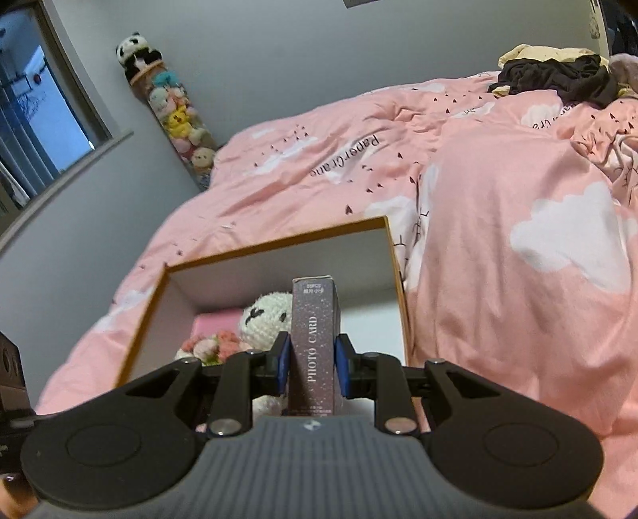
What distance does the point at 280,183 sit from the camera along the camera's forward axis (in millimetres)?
649

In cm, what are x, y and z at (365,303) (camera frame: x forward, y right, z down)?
(36.0, 6.3, 4.4)

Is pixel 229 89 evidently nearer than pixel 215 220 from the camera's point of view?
No

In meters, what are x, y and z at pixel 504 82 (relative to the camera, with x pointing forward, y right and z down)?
(0.603, 0.545, -0.530)

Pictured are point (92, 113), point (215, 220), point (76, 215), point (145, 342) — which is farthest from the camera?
point (92, 113)

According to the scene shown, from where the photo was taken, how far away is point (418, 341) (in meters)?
0.269

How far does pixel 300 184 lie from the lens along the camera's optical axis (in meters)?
0.631

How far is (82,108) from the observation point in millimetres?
1205

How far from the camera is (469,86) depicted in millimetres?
718

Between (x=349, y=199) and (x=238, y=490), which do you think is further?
(x=349, y=199)

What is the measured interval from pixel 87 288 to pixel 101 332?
3.402 feet

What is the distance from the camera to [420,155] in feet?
1.677

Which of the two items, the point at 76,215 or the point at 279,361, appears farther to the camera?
the point at 76,215

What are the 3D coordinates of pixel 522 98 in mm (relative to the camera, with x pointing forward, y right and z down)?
(478, 480, -387)

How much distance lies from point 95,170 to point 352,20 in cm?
166.2

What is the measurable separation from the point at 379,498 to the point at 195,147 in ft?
6.845

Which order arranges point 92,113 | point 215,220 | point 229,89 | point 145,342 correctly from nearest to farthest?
point 145,342
point 215,220
point 92,113
point 229,89

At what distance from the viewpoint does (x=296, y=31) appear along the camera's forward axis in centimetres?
136.3

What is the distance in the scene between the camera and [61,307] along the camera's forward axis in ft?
3.141

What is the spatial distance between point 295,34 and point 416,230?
168.8 cm

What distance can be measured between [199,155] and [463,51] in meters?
1.834

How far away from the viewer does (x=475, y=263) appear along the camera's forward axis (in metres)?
0.221

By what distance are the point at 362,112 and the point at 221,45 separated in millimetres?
1446
